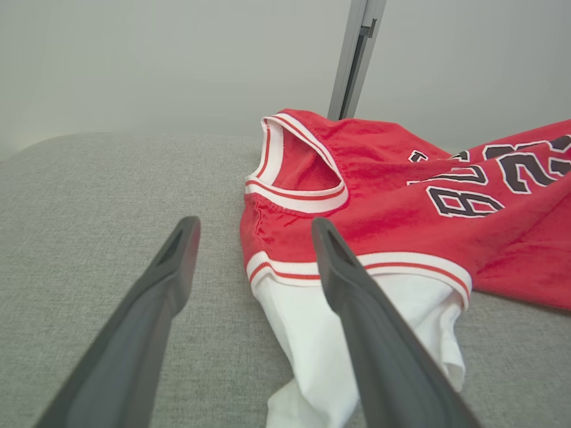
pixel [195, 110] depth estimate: 0.66 metres
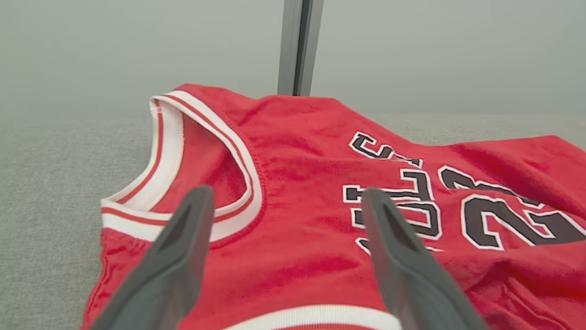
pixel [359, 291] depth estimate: 0.18 metres
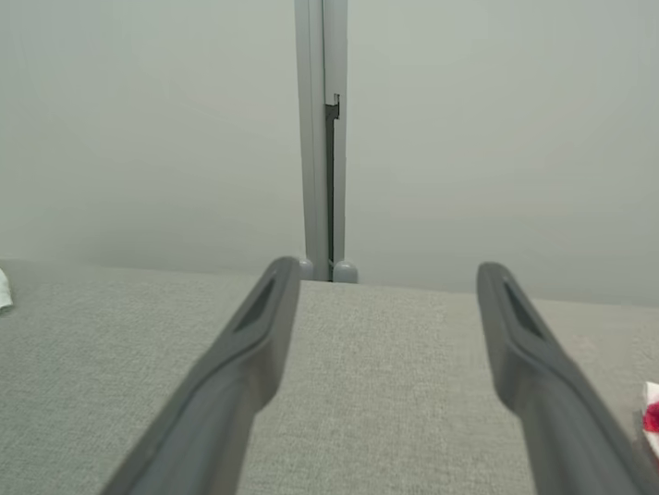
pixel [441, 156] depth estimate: 0.63 metres
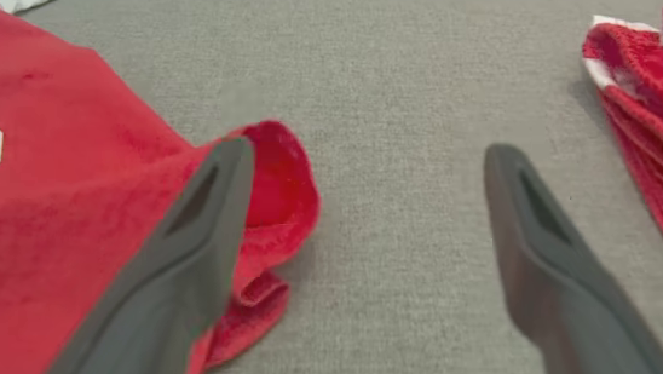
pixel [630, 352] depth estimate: 0.07 metres
